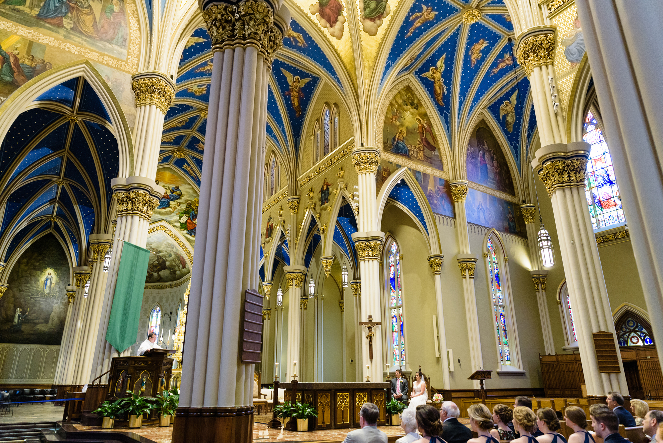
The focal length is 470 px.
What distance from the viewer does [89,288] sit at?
1409 cm

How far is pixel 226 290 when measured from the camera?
17.1ft

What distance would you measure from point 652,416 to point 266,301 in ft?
66.9

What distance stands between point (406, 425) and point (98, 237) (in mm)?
15276

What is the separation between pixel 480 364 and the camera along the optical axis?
617 inches

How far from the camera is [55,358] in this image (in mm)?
24547

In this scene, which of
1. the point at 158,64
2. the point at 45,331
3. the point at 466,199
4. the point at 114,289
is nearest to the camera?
the point at 114,289

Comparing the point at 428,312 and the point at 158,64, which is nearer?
the point at 158,64

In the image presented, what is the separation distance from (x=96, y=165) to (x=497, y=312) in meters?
15.1

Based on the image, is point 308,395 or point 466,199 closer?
point 308,395

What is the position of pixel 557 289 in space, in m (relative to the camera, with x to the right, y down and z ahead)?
(8.90, 2.67, 18.48)

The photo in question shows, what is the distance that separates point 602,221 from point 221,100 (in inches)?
616

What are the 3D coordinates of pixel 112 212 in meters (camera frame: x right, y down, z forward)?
(-7.60, -0.31, 16.23)

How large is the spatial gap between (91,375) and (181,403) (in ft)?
17.6

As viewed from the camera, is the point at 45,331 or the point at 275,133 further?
the point at 45,331

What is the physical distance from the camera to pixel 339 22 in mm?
14812

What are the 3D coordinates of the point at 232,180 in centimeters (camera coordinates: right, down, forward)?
(-121, -50, 572)

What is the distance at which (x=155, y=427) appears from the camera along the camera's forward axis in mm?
8164

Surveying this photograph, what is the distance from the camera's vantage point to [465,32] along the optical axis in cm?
1586

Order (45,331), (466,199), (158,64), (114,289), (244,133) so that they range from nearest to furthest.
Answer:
1. (244,133)
2. (114,289)
3. (158,64)
4. (466,199)
5. (45,331)

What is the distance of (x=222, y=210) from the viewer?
555 cm

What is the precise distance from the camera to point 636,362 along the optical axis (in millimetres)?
15328

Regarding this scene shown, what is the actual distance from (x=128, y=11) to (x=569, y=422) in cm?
1229
